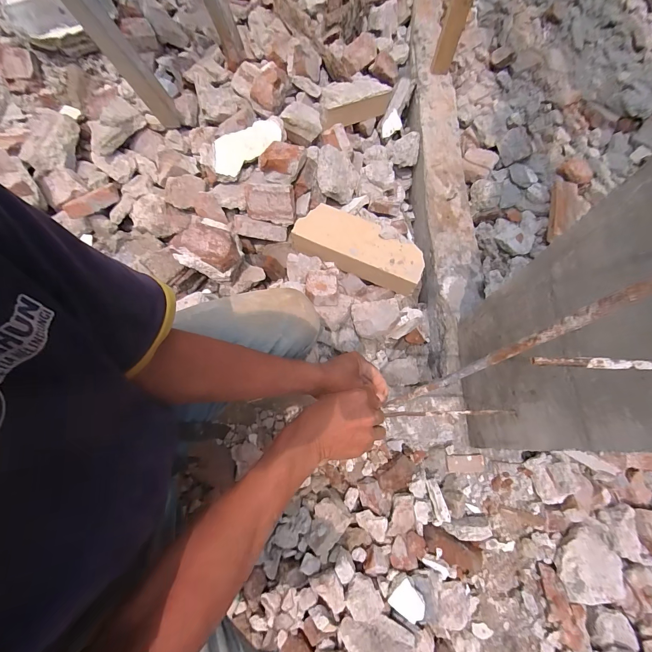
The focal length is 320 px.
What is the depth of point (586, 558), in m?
0.581
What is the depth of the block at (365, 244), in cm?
90.2
